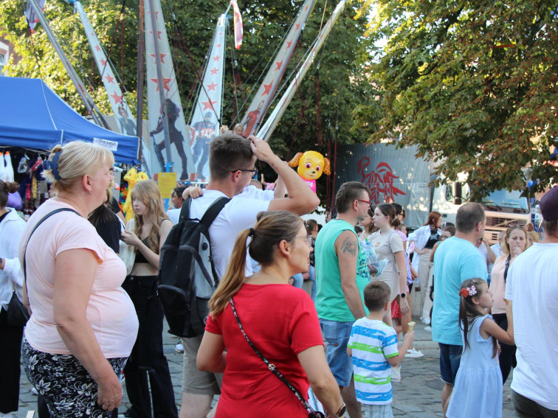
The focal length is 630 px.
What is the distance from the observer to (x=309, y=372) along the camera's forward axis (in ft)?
7.26

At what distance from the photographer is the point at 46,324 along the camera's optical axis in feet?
8.81

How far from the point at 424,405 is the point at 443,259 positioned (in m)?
1.89

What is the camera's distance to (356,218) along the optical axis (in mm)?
4741

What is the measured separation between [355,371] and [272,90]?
1103 cm

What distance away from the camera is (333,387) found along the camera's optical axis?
2.24m

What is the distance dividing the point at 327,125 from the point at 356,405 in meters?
17.7

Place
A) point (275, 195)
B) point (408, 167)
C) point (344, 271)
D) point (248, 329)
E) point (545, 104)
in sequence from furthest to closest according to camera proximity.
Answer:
1. point (408, 167)
2. point (545, 104)
3. point (344, 271)
4. point (275, 195)
5. point (248, 329)

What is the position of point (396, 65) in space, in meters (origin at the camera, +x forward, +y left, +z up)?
(15.50, -2.91, 3.54)

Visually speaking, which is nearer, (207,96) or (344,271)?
(344,271)

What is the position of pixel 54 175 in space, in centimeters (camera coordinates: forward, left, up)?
(277, 98, 15)

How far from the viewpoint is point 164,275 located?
3255 mm

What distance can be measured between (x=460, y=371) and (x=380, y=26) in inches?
510

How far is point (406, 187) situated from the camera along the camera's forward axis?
20.2 meters

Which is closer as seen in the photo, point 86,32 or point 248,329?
point 248,329

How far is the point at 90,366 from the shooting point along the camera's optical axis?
2542 mm

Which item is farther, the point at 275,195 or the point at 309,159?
the point at 309,159

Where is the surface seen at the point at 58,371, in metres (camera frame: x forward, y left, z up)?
(2.65, 0.92, -0.68)

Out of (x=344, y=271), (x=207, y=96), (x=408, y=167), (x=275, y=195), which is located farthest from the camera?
(x=408, y=167)

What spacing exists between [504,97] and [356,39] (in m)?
10.0

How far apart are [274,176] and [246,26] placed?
5.96m

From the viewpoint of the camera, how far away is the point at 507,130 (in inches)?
445

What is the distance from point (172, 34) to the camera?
19668 millimetres
